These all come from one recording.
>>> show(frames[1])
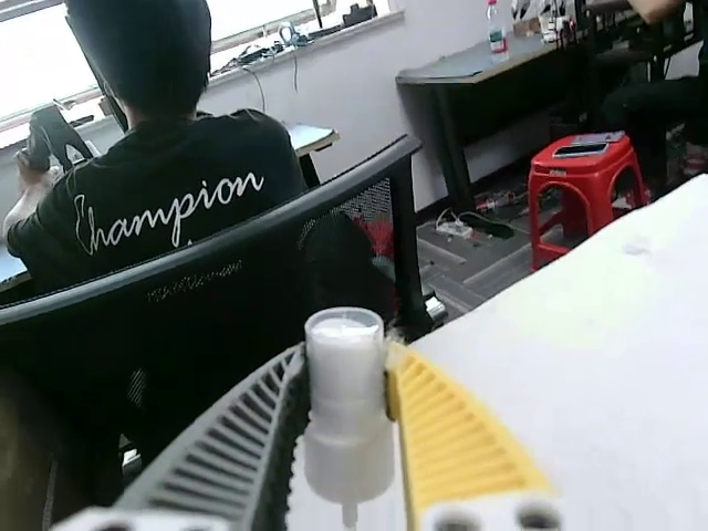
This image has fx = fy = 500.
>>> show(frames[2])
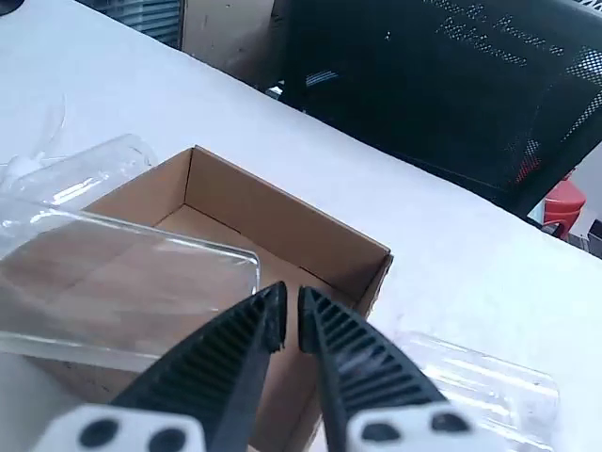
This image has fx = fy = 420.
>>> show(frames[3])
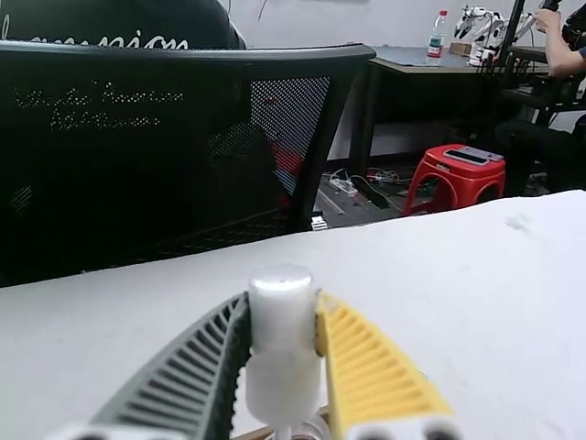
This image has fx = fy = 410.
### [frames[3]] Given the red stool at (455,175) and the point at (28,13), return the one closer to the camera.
The point at (28,13).

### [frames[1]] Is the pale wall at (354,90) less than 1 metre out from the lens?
No.

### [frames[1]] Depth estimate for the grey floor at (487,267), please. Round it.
2.0 metres.

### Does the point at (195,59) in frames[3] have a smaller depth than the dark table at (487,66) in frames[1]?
Yes.

